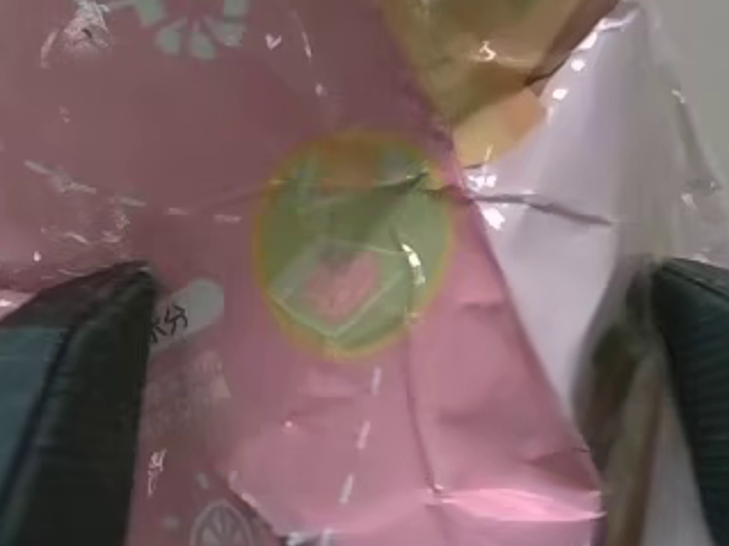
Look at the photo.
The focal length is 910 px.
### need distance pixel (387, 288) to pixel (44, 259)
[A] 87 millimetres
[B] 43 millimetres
B

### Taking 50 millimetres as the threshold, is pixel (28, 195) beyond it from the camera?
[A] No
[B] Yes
B

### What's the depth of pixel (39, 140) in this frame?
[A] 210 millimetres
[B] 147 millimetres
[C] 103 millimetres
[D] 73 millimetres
C

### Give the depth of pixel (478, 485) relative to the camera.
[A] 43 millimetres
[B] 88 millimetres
B

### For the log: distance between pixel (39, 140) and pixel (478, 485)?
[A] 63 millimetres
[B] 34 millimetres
A

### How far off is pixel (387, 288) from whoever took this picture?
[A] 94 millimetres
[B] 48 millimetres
A

